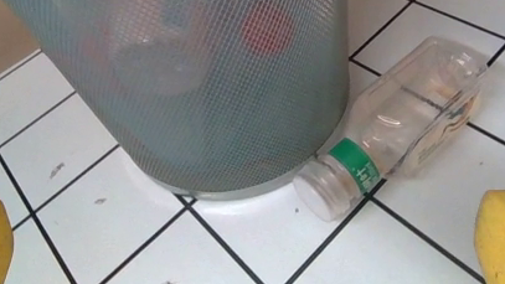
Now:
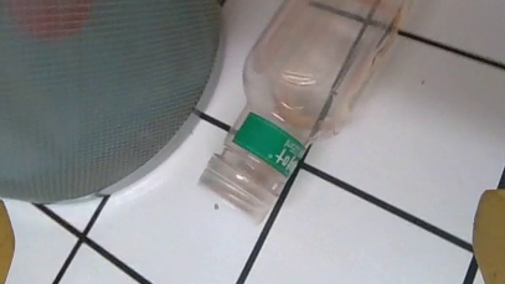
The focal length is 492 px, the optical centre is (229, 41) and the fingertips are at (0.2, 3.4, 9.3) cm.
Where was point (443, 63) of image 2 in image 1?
[501, 154]
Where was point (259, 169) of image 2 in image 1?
[344, 176]
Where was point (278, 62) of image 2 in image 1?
[374, 109]
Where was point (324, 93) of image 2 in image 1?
[403, 147]
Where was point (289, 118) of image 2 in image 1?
[374, 147]
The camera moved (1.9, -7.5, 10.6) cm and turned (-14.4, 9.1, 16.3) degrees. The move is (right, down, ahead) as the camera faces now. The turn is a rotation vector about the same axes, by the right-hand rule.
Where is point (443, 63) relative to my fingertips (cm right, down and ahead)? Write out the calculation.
Same point in image 1: (501, 154)
Lens distortion: small
Corrected for the turn = (501, 154) rotated by (14.4, -9.1, -16.3) degrees = (408, -37)
Shift in y = -37 − 63 = -100 px
Pixels from centre = -37 − 41 = -78 px
Depth = (focal length × move down − pixels from centre × move ahead) / shift = (492 × (-7.5) − (-78) × 10.6) / (-100) = (-3690 − (-826.8)) / (-100) = -2863.2 / (-100) = 28.6 cm
Right of the camera ≈ 12.6 cm
Down from the camera ≈ 1.3 cm
Offset = (right, down, depth) − fingertips = (12.6, 1.3, 28.6) − (0.2, 3.4, 9.3) = (12.4, -2.1, 19.3) cm
Would closing now pinch that exact spot? no
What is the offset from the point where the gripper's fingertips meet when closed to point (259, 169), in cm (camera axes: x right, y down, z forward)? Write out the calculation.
Same point in image 1: (344, 176)
Lens distortion: small
Corrected for the turn = (344, 176) rotated by (14.4, -9.1, -16.3) degrees = (277, 24)
Shift in y = 24 − 169 = -145 px
Pixels from centre = 24 − 41 = -17 px
Depth = (focal length × move down − pixels from centre × move ahead) / shift = (492 × (-7.5) − (-17) × 10.6) / (-145) = (-3690 − (-180.2)) / (-145) = -3509.8 / (-145) = 24.2 cm
Right of the camera = (x − centre x) × depth / focal length = (259 − 229) × 24.2 / 492 = 1.5 cm
Down from the camera = (y − centre y) × depth / focal length = (169 − 41) × 24.2 / 492 = 6.3 cm
Offset = (right, down, depth) − fingertips = (1.5, 6.3, 24.2) − (0.2, 3.4, 9.3) = (1.3, 2.9, 14.9) cm
Would closing now pinch that exact spot? no
